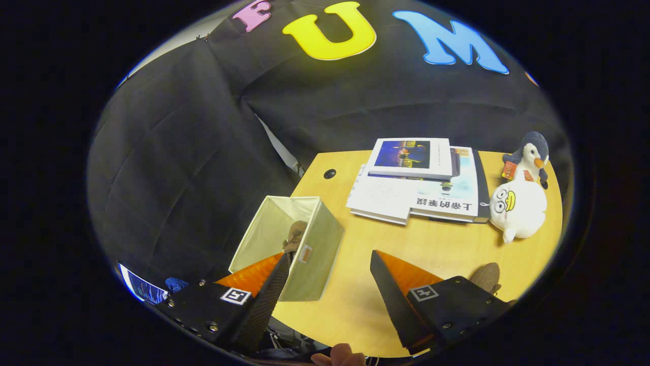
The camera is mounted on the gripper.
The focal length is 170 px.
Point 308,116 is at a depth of 70.4cm.
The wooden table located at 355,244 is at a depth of 42.0cm.
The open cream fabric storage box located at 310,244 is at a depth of 32.2cm.
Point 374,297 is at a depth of 29.5cm.
